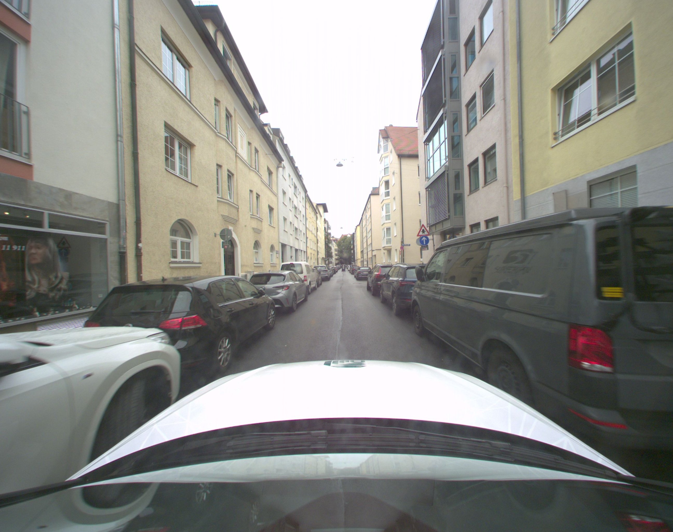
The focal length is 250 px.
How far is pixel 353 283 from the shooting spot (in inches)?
807

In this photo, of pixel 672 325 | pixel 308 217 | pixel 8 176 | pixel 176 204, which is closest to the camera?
pixel 672 325

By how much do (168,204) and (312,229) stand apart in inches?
1637

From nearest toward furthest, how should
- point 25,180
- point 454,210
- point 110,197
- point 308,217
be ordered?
point 25,180
point 110,197
point 454,210
point 308,217

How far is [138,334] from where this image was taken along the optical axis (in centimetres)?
212

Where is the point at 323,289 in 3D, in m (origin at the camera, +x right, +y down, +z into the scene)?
(-1.14, 1.61, 16.57)

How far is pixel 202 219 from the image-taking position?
10821mm

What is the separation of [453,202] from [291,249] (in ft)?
66.6

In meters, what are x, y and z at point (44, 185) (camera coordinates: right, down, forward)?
(-5.95, -1.56, 5.05)

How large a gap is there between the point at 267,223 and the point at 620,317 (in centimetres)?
2032

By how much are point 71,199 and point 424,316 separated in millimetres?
8040

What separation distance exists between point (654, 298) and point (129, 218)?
32.2 feet

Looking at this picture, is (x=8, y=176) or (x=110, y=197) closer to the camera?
(x=8, y=176)

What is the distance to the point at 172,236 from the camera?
9113mm

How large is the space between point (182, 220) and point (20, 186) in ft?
16.7

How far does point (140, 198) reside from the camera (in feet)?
24.3

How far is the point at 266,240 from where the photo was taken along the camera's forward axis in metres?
19.7

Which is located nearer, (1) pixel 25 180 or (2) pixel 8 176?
(2) pixel 8 176

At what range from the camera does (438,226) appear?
13.2 meters

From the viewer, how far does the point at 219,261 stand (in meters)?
12.2

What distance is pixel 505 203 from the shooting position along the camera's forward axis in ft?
27.9

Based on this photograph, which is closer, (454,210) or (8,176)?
(8,176)

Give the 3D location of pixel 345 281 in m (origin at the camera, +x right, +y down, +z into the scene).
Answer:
(0.43, 1.61, 24.83)
